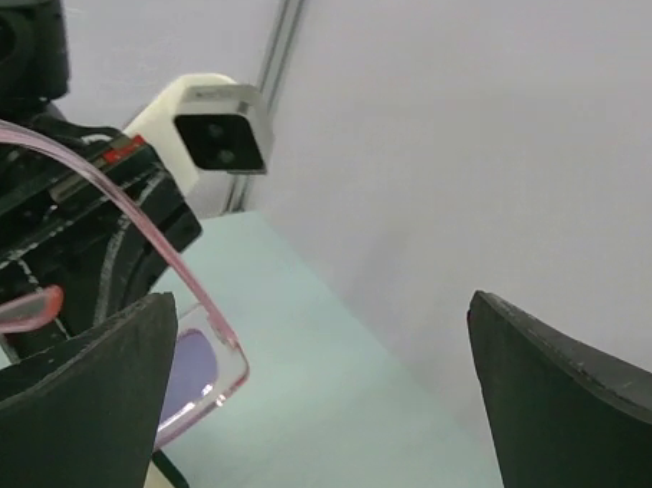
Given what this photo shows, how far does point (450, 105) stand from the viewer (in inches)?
27.61

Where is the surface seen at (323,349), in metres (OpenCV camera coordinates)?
(-0.003, 0.155, 0.828)

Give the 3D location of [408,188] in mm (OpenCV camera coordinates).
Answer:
(113, -76, 774)

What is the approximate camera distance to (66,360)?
9.6 centimetres

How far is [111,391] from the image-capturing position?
4.20 inches

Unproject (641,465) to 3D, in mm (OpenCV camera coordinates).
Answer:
(39, 28, 70)

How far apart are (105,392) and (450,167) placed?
65.9 cm

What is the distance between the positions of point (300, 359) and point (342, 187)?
0.266 metres

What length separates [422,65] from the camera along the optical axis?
71.7 centimetres

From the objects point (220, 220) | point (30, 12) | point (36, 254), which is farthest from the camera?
point (220, 220)

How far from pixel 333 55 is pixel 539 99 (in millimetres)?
322

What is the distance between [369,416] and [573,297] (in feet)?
0.999

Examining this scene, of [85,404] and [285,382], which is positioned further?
[285,382]

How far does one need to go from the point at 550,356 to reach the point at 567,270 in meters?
0.589

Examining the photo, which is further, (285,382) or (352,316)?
(352,316)

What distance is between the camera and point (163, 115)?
0.277 metres

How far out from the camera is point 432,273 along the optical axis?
0.774m

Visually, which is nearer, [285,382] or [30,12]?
[30,12]

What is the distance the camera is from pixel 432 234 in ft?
2.496

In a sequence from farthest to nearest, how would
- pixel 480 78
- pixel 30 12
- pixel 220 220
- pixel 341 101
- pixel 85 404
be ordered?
pixel 220 220, pixel 341 101, pixel 480 78, pixel 30 12, pixel 85 404

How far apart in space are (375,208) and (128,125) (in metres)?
0.577

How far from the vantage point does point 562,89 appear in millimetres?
602

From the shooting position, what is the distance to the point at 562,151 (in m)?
0.614
